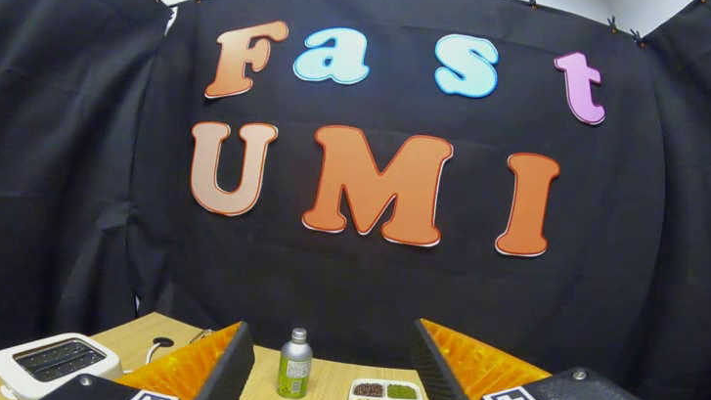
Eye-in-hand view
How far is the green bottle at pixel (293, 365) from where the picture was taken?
52.7 centimeters.
